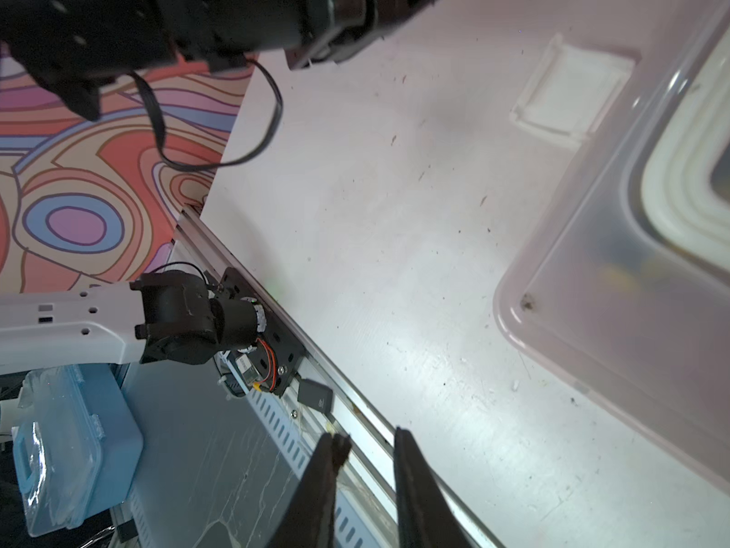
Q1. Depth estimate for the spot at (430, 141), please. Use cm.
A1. Maybe 31.2 centimetres.

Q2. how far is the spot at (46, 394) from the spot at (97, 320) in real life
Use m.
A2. About 0.494 metres apart.

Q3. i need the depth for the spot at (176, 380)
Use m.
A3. Looks like 0.527 metres.

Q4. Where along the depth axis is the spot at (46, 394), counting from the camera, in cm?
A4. Close to 56.2 centimetres.

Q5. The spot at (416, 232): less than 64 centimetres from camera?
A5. Yes.

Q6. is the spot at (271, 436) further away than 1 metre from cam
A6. No.

